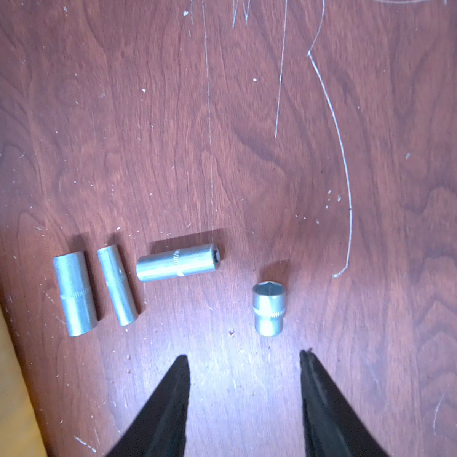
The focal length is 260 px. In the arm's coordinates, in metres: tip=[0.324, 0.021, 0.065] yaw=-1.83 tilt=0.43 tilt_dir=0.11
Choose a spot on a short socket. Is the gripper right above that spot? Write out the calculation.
Short socket: pixel (269, 292)
Spot straight below the gripper: (265, 324)
Offset right in the image ≈ 0.002 m
Offset up in the image ≈ 0.015 m
Image right, in the arm's axes = (cos(yaw), sin(yaw)) = (cos(-1.83), sin(-1.83)) = (-0.256, -0.967)
Image up, in the arm's axes = (-sin(yaw), cos(yaw)) = (0.967, -0.256)
Move = offset right × image right + offset up × image up = 0.002 × (-0.256, -0.967) + 0.015 × (0.967, -0.256) = (0.014, -0.006) m
Target = tip + move = (0.324, 0.021) + (0.014, -0.006) = (0.338, 0.015) m
Length of the move = √(0.014² + (-0.006)²) = 0.015 m
Lined up (within 0.02 m)? 0.015 < 0.02, so yes
